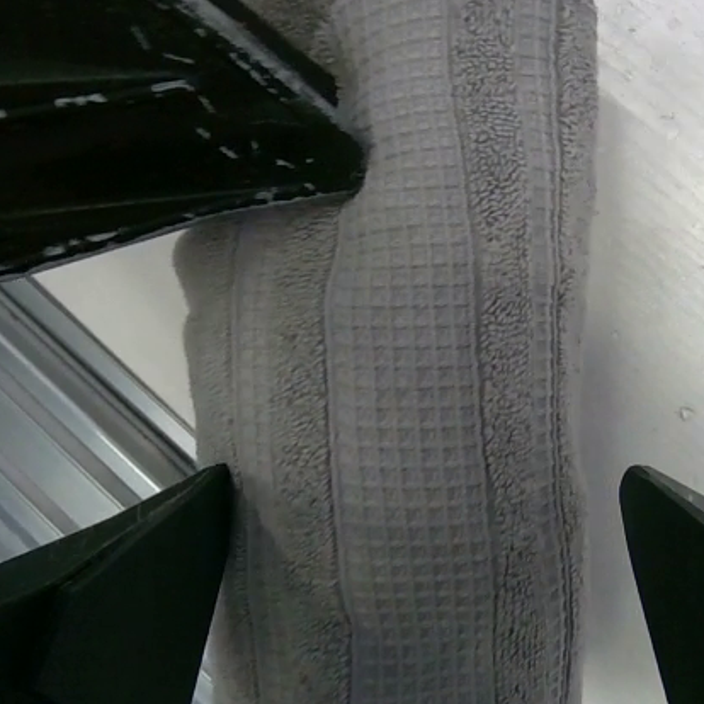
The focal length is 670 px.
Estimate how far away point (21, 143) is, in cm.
10.2
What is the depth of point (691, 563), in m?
0.110
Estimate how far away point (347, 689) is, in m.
0.134
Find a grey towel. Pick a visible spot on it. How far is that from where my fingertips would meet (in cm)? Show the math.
Where the fingertips would meet: at (427, 482), depth ≈ 14.9 cm
Grey towel: at (383, 339), depth ≈ 12.7 cm
Ahead = object depth - fingertip depth = 12.7 - 14.9 = -2.2 cm
Right of the fingertips ≈ -0.8 cm
Down from the fingertips ≈ -3.0 cm
Straight-line distance = √(ahead² + right² + down²) = √((-2.2)² + (-0.8)² + (-3.0)²) = 3.8 cm
